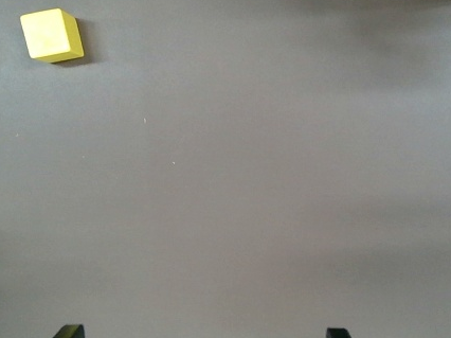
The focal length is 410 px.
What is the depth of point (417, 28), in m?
0.526
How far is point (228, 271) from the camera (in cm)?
58.9
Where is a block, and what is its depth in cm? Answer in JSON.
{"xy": [51, 35], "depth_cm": 47.4}
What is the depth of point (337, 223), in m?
0.576
